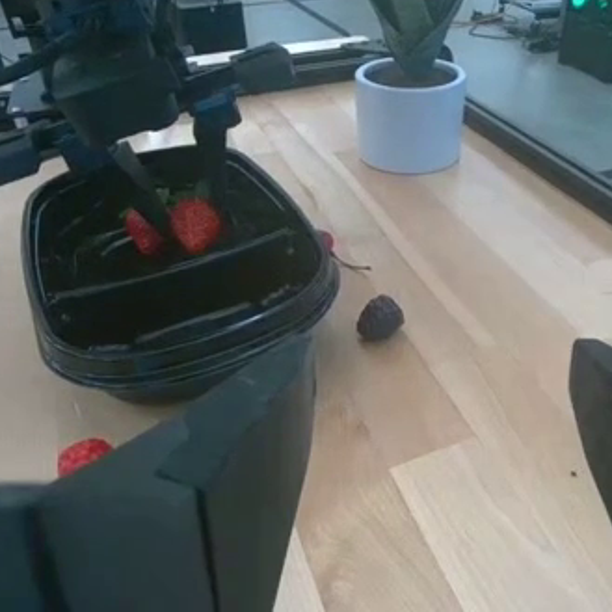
how far is the blackberry in front of gripper along the direction its pointing
[A] 0.830 meters
[B] 0.343 meters
[C] 0.220 meters
[D] 0.533 meters
Answer:
C
Relative to the gripper, is the blackberry on the left?
[A] No
[B] Yes
Answer:
B
left or right to line up w/ the strawberry at pixel <194, 214>?
[A] left
[B] right
Answer:
A
how far till the fingertips are even with the strawberry at pixel <194, 214>
[A] 0.169 meters
[B] 0.281 meters
[C] 0.101 meters
Answer:
B
